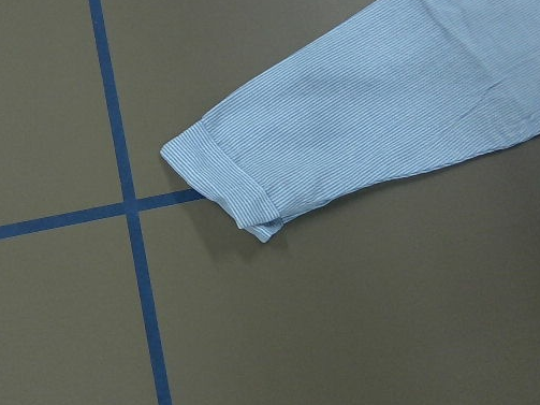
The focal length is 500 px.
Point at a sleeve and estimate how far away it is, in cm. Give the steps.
Location: (441, 75)
Endpoints: (353, 16), (434, 169)
Apparent size = √((434 - 353)² + (169 - 16)²) = 173 px
Actual size ≈ 15.5 cm
Distance = focal length × actual size / apparent size = 500 × 15.5 / 173 = 44.8 cm
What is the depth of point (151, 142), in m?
0.41
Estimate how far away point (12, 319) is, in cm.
37.2
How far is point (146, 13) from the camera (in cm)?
43.6
